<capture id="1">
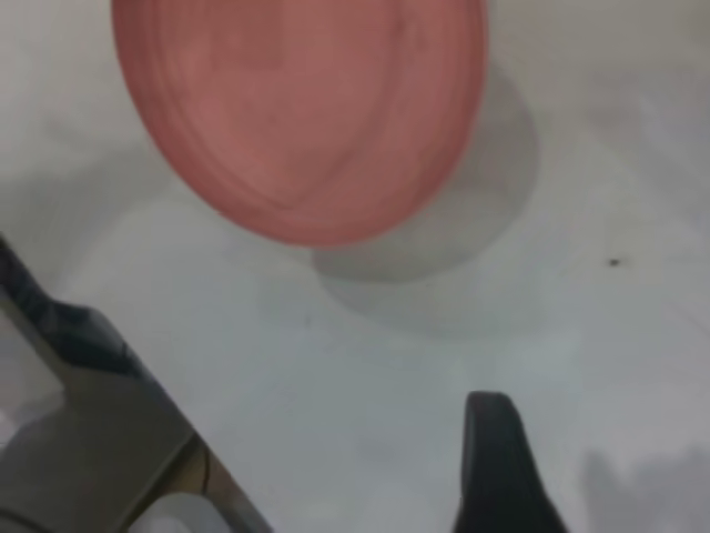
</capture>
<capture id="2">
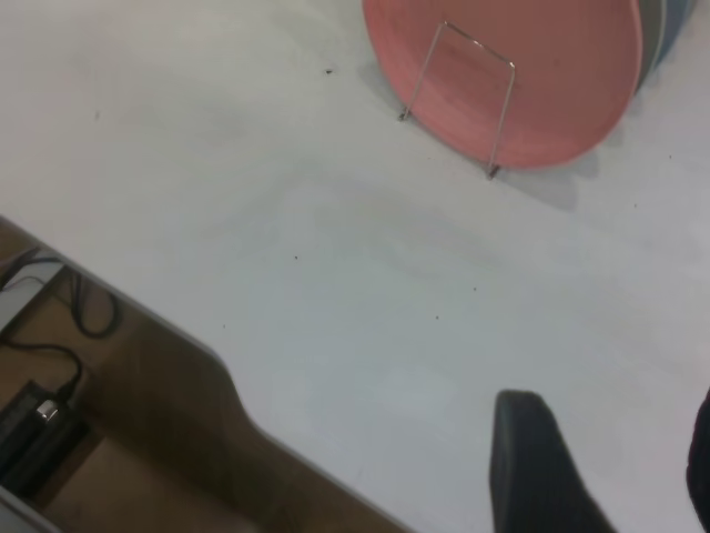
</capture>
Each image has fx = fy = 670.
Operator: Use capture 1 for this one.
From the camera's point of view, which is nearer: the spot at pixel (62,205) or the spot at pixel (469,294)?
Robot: The spot at pixel (469,294) is closest.
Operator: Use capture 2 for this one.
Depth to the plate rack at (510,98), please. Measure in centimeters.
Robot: 48.6cm from the camera.
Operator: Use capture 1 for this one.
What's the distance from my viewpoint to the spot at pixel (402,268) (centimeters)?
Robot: I'd say 41.5cm.
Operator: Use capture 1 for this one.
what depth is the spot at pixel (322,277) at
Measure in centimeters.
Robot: 43.4cm.
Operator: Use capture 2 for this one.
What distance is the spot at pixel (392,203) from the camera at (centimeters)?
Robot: I'd say 49.5cm.
